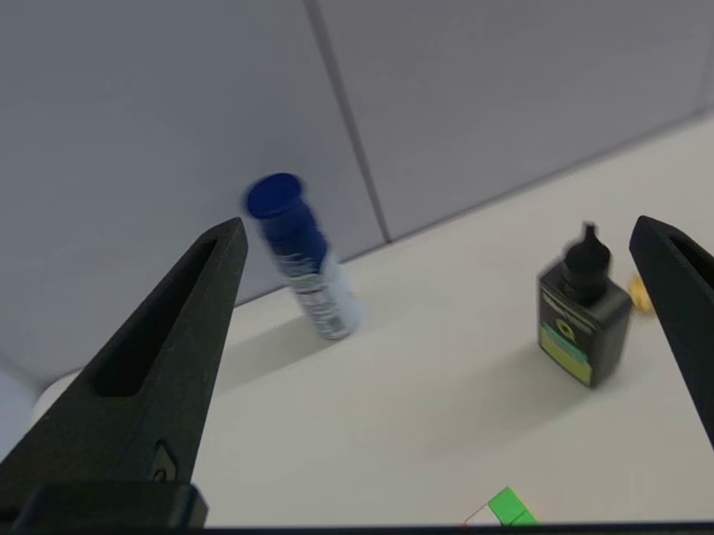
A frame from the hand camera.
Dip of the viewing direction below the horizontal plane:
46°
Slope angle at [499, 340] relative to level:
0°
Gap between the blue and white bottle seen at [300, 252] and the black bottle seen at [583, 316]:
170 mm
